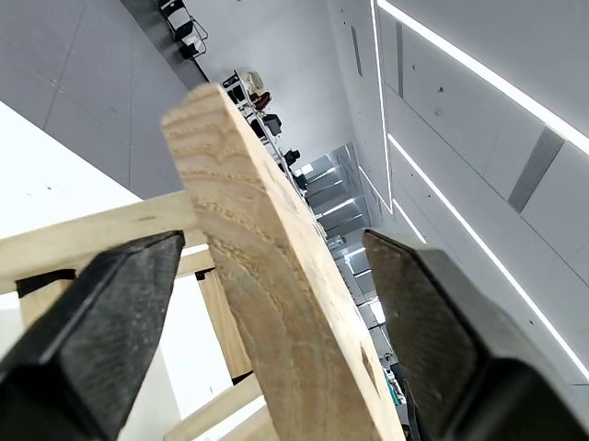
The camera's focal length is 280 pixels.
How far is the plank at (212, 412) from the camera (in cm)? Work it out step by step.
True span ≈ 2.1 cm
Endpoints: (207, 404), (219, 422)
Span in pixels = √((219 - 207)² + (422 - 404)²) = 22 px
Distance from the camera = focal length · true span / span in pixels = 280 · 2.1 / 22 = 26.7 cm
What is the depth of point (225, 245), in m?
0.08
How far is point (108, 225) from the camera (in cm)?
13.3
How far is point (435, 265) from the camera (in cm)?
6.5
